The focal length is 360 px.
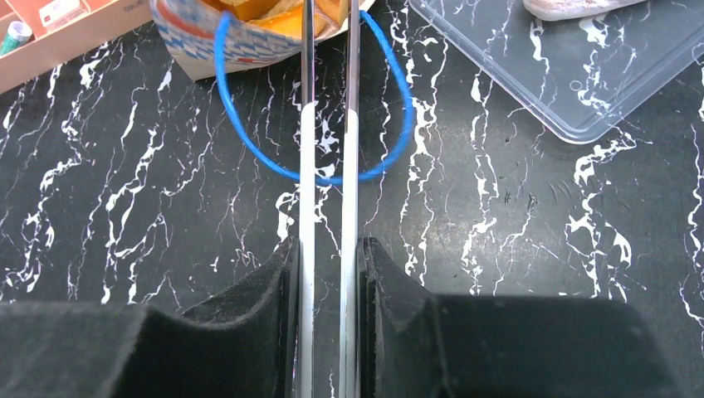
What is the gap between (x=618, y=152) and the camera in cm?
32.3

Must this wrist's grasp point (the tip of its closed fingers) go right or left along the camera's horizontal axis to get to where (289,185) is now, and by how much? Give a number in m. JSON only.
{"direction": "left", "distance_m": 0.058}

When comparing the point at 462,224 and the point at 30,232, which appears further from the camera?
the point at 30,232

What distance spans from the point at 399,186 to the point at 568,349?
12.89 inches

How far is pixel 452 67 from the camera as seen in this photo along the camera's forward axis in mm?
374

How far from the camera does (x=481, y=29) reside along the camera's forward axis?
1.239ft

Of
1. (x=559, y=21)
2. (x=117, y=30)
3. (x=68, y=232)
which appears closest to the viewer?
(x=559, y=21)

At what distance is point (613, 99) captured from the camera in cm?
33.5

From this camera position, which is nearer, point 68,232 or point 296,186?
point 296,186

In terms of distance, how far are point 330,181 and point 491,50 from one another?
21.5 cm

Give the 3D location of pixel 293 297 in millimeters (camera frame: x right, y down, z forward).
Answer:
(-18, 28, 108)

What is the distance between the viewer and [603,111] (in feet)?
1.094

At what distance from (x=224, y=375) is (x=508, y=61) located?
0.395 meters

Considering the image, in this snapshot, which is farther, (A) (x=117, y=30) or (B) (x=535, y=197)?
(A) (x=117, y=30)

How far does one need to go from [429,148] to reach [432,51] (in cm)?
11.0

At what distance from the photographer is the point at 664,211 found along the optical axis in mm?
306

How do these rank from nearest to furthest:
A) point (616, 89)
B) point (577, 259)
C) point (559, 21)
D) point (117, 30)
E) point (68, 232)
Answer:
point (577, 259)
point (616, 89)
point (559, 21)
point (68, 232)
point (117, 30)

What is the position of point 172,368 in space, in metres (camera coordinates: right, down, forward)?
(-0.020, 0.018, 0.040)

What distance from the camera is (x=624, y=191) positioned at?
31.5cm

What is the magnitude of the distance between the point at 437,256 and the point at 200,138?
296mm

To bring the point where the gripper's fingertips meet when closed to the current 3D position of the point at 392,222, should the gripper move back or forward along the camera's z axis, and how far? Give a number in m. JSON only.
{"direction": "forward", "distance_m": 0.201}

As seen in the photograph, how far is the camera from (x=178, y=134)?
0.424 meters

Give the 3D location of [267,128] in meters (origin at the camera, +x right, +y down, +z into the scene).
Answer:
(-0.094, -0.083, 0.401)

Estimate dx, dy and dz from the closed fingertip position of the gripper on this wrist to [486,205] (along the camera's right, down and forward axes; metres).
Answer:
(0.134, -0.015, 0.187)

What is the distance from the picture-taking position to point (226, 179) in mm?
397

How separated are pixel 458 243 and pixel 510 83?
0.558ft

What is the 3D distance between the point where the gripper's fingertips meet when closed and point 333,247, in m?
0.209
